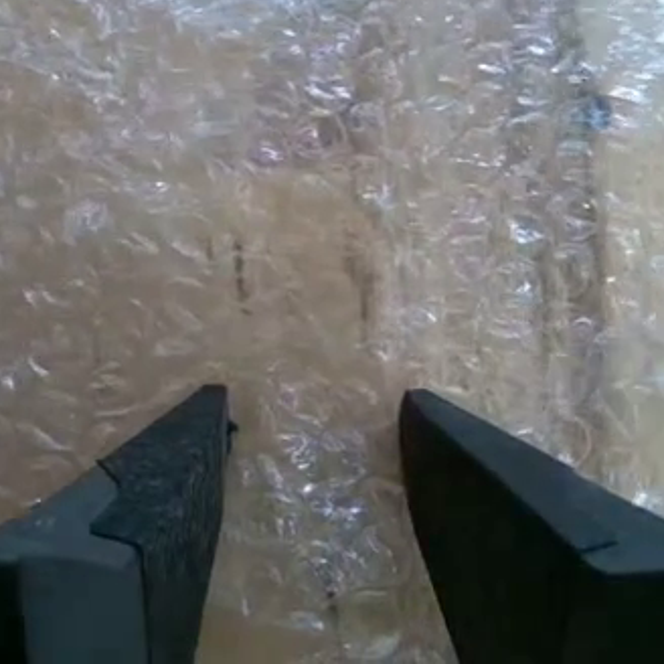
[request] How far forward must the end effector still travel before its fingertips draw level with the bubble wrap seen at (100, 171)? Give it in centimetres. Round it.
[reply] Close to 2 cm.
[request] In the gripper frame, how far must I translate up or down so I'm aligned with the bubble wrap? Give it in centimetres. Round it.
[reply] Estimate: 4 cm up.
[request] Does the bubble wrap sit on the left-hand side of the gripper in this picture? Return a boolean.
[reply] true
